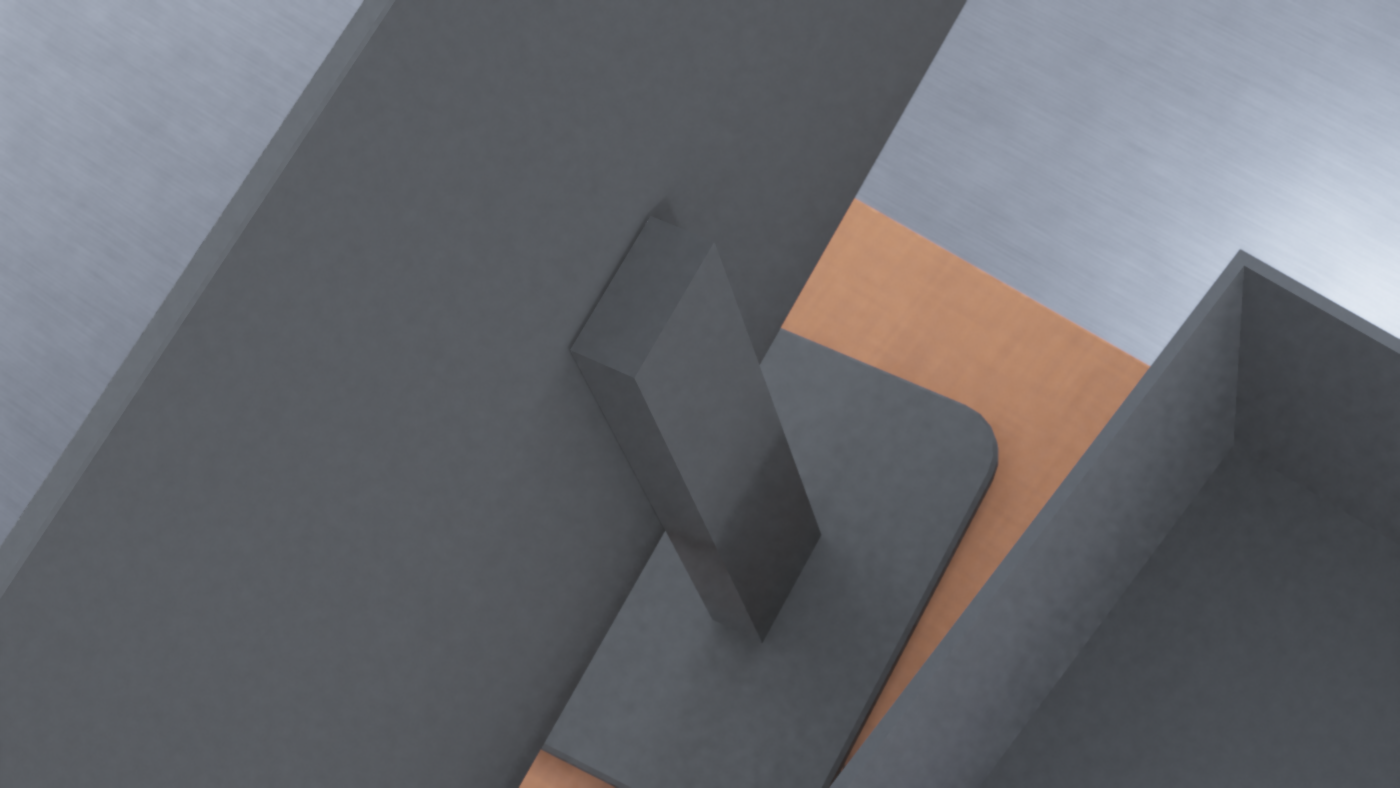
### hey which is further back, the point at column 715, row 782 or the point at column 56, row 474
point at column 715, row 782

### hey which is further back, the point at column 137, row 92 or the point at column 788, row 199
point at column 137, row 92

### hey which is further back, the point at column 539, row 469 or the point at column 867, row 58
point at column 867, row 58

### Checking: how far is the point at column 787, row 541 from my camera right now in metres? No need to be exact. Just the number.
0.98

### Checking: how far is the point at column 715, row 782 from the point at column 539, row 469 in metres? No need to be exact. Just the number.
0.24

